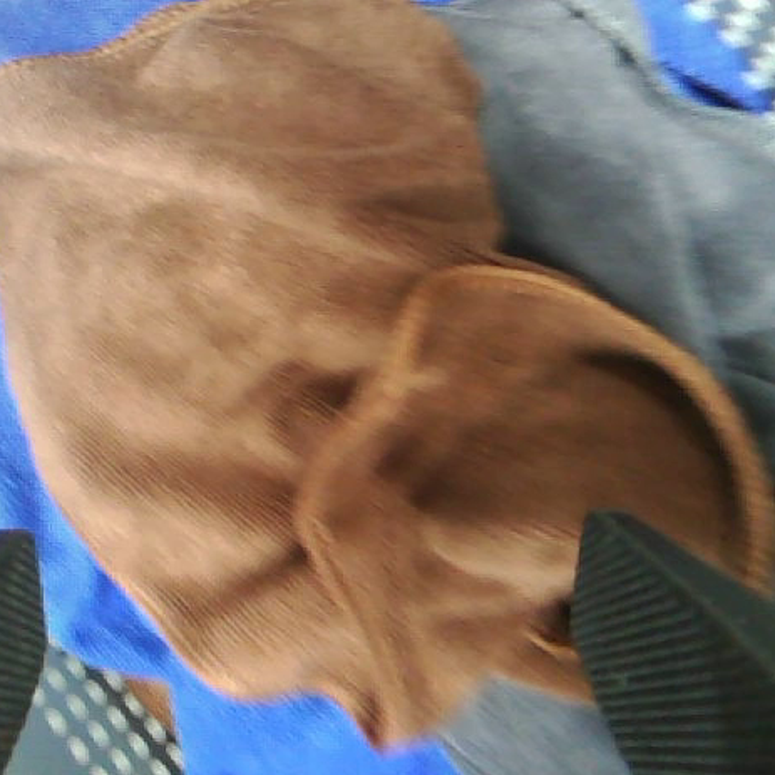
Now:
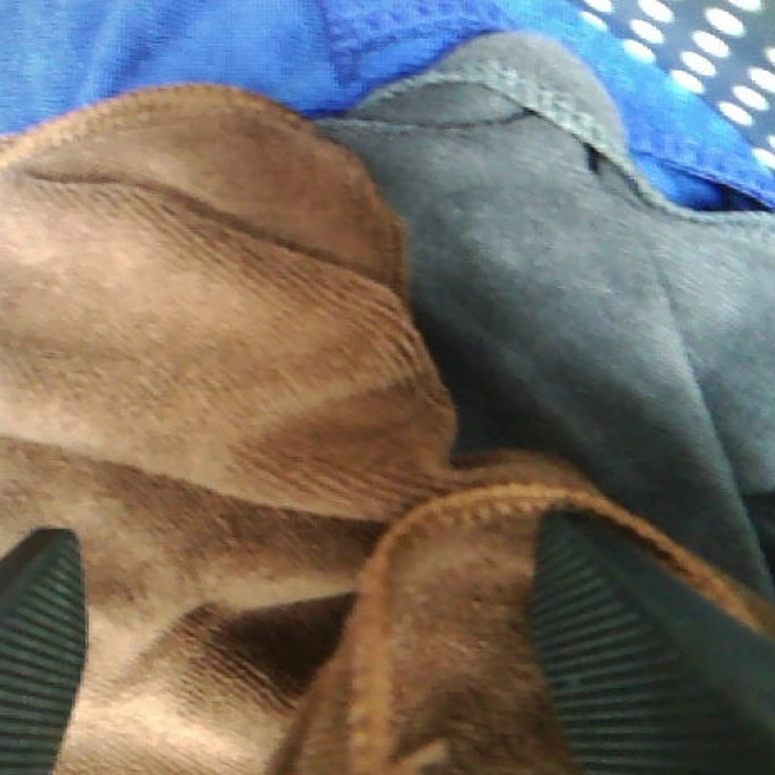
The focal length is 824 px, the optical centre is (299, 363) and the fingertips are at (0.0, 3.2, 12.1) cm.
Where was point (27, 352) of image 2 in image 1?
[205, 137]
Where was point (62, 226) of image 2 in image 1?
[233, 59]
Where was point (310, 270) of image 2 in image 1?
[408, 102]
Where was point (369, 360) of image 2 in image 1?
[446, 161]
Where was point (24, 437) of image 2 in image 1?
[199, 192]
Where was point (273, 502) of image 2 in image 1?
[365, 250]
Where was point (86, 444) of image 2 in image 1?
[242, 194]
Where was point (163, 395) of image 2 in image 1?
[300, 167]
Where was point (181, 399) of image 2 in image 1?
[312, 169]
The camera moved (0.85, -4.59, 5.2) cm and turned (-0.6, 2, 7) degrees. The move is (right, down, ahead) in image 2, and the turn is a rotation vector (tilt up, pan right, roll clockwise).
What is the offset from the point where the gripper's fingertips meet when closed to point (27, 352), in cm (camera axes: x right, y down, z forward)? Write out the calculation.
Same point in image 1: (205, 137)
Lens distortion: small
With the camera's turn undone = (205, 137) rotated by (0.6, -2, -7) degrees = (148, 142)
Parallax in y = 142 - 352 = -210 px
Pixels from centre = 142 - 363 = -221 px
Depth = (focal length × move down - pixels from centre × move ahead) / parallax = (824 × (-4.59) - (-221) × 5.2) / (-210) = (-3782.16 - (-1149.2)) / (-210) = -2632.96 / (-210) = 12.5 cm
Right of the camera = (x - centre x) × depth / focal length = (27 - 299) × 12.5 / 824 = -4.1 cm
Down from the camera = (y - centre y) × depth / focal length = (352 - 363) × 12.5 / 824 = -0.2 cm
Offset = (right, down, depth) - fingertips = (-4.1, -0.2, 12.5) - (0.0, 3.2, 12.1) = (-4.1, -3.4, 0.4) cm
Between the fingers? no
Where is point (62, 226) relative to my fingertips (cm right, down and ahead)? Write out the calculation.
Same point in image 1: (233, 59)
Lens distortion: small
With the camera's turn undone = (233, 59) rotated by (0.6, -2, -7) degrees = (166, 60)
Parallax in y = 60 - 226 = -166 px
Pixels from centre = 60 - 363 = -303 px
Depth = (focal length × move down - pixels from centre × move ahead) / parallax = (824 × (-4.59) - (-303) × 5.2) / (-166) = (-3782.16 - (-1575.6)) / (-166) = -2206.56 / (-166) = 13.3 cm
Right of the camera = (x - centre x) × depth / focal length = (62 - 299) × 13.3 / 824 = -3.8 cm
Down from the camera = (y - centre y) × depth / focal length = (226 - 363) × 13.3 / 824 = -2.2 cm
Offset = (right, down, depth) - fingertips = (-3.8, -2.2, 13.3) - (0.0, 3.2, 12.1) = (-3.8, -5.4, 1.2) cm
Between the fingers? no
